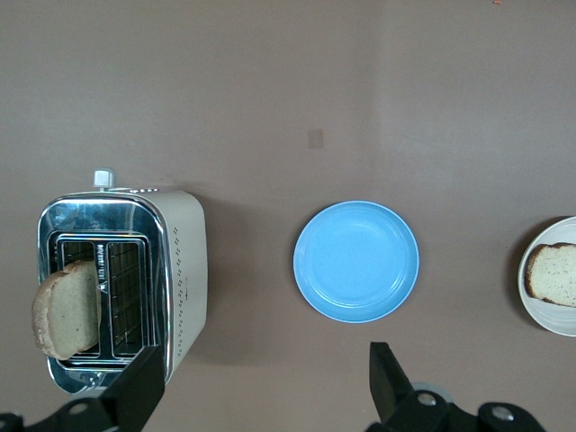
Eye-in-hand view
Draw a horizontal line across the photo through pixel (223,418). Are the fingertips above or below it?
The fingertips appear above pixel (223,418) in the photo.
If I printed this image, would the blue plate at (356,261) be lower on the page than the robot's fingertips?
No.
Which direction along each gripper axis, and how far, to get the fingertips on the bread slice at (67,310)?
The TCP reaches the bread slice at (67,310) after a tool-frame translation of 235 mm left, 56 mm down and 210 mm forward.
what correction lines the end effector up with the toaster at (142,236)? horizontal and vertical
Pointing the fingers straight at the toaster at (142,236) calls for a shift of 156 mm left and 24 mm up.
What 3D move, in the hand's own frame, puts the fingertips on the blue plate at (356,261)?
In gripper coordinates, the offset from the fingertips to the blue plate at (356,261) is 116 mm right, 40 mm down and 400 mm forward.
